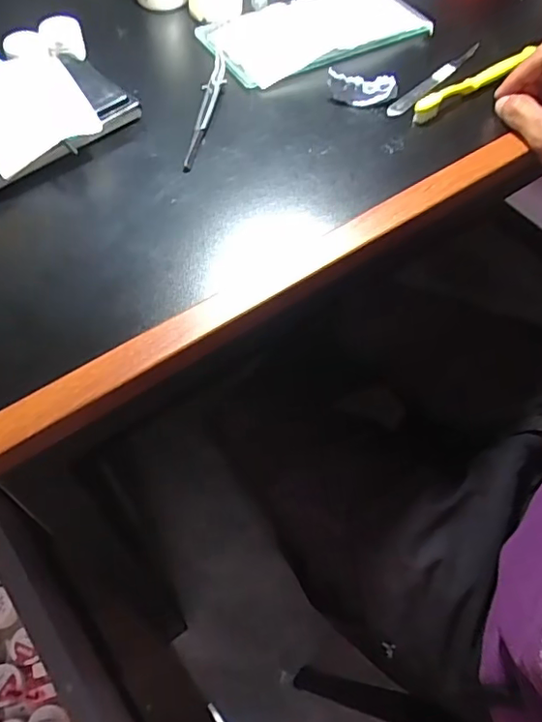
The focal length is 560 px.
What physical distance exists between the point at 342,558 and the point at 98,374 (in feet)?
1.096

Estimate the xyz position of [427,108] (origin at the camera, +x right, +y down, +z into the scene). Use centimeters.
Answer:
(12.5, -20.2, 45.0)

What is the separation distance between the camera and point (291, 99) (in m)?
0.476

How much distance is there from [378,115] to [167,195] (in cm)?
19.0

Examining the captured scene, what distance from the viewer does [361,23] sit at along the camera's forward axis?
560 millimetres

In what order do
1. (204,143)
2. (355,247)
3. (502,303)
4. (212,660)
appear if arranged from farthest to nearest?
(502,303), (212,660), (204,143), (355,247)

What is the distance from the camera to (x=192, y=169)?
420 millimetres

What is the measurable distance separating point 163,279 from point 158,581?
2.599 feet

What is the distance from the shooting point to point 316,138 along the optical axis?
0.445 m

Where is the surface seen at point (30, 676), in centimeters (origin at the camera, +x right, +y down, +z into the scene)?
(-23.1, 30.3, 54.0)

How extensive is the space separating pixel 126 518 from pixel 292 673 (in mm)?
394

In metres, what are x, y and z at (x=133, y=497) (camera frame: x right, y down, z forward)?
(-0.252, 0.250, 1.026)

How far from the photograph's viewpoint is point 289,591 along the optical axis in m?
1.042

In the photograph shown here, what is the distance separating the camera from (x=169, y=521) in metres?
1.040

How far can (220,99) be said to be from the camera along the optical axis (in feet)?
1.519

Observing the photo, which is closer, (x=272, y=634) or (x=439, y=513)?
(x=439, y=513)

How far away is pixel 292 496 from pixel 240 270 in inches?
11.45

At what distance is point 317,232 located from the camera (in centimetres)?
38.9

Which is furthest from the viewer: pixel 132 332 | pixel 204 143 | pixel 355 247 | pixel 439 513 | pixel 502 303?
pixel 502 303

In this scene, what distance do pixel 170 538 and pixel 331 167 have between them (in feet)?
2.641

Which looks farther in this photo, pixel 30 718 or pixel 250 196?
pixel 30 718

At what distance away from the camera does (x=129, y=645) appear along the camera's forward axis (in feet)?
3.113

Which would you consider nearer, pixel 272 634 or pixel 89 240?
pixel 89 240
